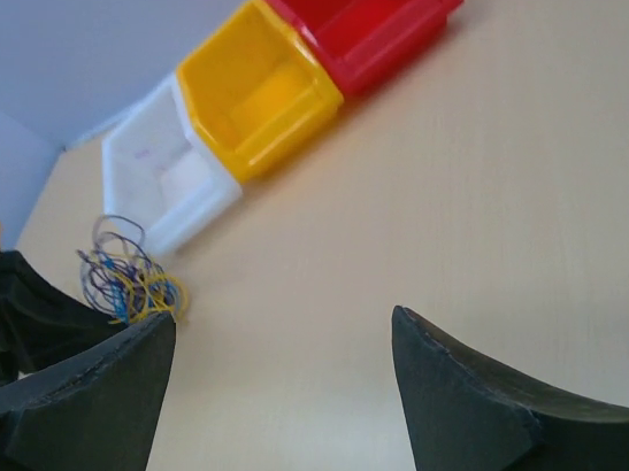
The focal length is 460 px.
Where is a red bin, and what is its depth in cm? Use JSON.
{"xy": [332, 22], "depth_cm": 49.1}
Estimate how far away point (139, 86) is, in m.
0.744
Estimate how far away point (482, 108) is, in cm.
33.4
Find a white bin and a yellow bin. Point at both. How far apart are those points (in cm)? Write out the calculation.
White bin: at (166, 183), depth ~ 54.4 cm
Yellow bin: at (258, 92), depth ~ 52.2 cm
Offset across the image ~ 15.1 cm
Depth offset = 54.4 - 52.2 = 2.2 cm
Distance = sqrt(offset across the image**2 + depth offset**2) = sqrt(15.1**2 + 2.2**2) = 15.3 cm
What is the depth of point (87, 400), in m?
0.088
